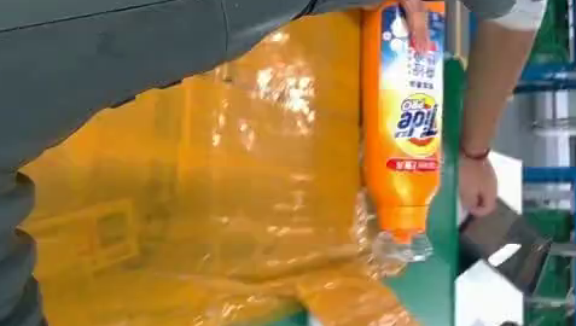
Guess how far pixel [513, 44] is from the lens. A rough figure will do. Write numbers in words. Sixty-four centimetres.
Which is the closer of the two, pixel [387, 242] or pixel [45, 182]? Pixel [45, 182].
Could you estimate how far pixel [413, 102] is from the camera? A rough figure will do. Write numbers in words. Forty-eight centimetres.
Pixel [418, 81] is how far from the camera? A rough figure will do. Write numbers in words. Forty-eight centimetres.
For this image, determine the depth of pixel [379, 79]. A rough figure will do. Write numbers in words. Forty-seven centimetres.
